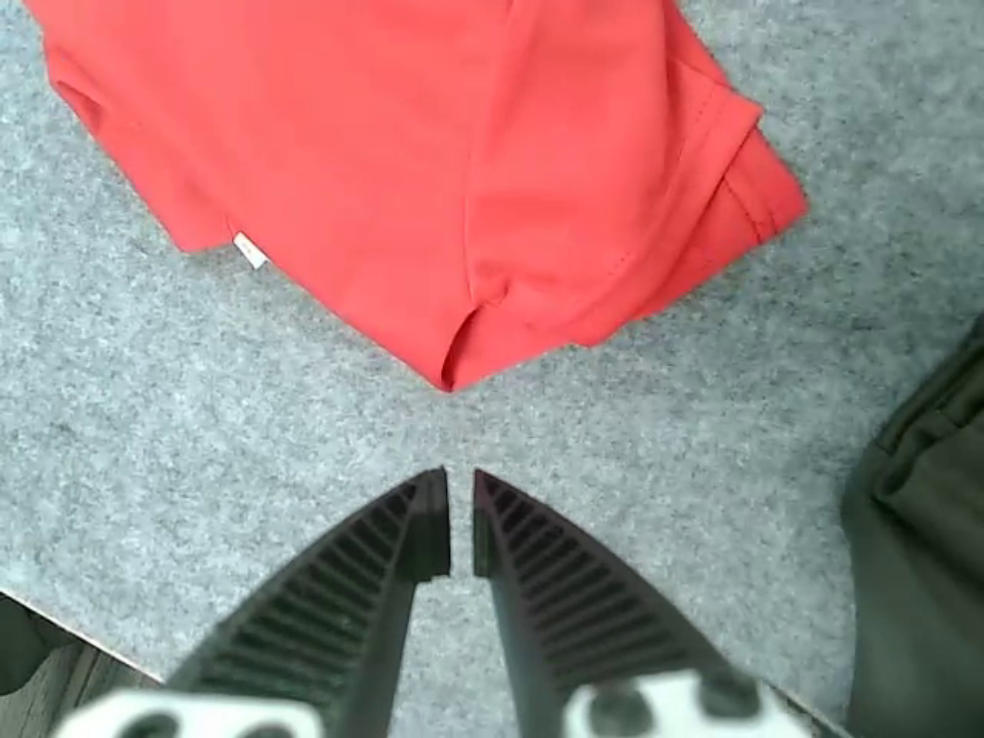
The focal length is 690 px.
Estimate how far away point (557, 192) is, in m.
0.21
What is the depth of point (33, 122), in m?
0.27
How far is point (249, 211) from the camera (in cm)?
21.9
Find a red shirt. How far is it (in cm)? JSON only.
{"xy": [497, 180], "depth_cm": 20.6}
